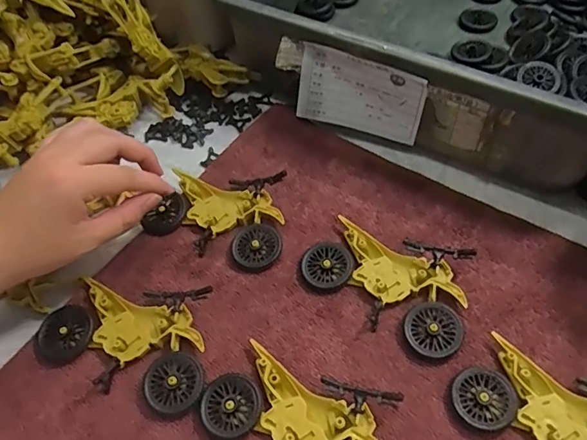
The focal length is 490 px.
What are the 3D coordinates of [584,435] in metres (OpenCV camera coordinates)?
(0.165, 0.122, 0.276)

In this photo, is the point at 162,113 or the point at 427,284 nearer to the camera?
the point at 427,284

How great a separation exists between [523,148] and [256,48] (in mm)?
253

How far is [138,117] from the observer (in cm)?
46.9

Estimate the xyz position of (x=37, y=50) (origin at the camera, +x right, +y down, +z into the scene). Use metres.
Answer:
(-0.233, -0.154, 0.442)

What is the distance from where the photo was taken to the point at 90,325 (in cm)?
33.4

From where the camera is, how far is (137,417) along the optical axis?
0.998 ft

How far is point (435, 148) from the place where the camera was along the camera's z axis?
1.365 feet

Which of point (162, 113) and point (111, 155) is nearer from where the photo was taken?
point (111, 155)

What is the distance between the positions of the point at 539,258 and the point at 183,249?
265 millimetres

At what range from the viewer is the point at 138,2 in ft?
1.537

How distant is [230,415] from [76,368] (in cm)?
11.2

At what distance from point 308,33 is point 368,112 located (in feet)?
0.266

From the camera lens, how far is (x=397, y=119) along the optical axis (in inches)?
16.01

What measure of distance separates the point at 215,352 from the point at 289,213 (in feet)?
0.404

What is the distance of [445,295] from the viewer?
0.334 m

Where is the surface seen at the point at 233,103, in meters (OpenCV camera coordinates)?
(-0.059, -0.113, 0.475)

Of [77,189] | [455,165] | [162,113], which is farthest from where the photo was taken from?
[162,113]

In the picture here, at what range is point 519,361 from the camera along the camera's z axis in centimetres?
30.2

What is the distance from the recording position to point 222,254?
372 millimetres

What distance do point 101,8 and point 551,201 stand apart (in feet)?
1.468

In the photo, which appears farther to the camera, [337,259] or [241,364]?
[337,259]

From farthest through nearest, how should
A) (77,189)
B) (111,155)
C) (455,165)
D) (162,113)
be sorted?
(162,113) → (455,165) → (111,155) → (77,189)
